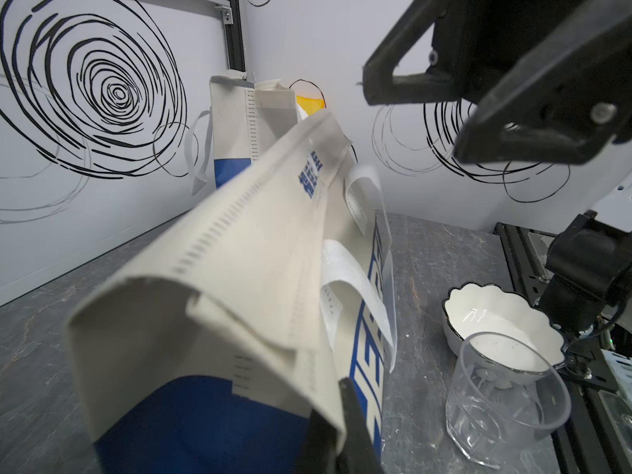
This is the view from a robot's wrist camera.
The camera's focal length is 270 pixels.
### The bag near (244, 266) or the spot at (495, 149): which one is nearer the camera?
the bag near (244, 266)

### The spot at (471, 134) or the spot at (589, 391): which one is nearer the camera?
the spot at (471, 134)

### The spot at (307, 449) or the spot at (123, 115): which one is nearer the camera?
the spot at (307, 449)

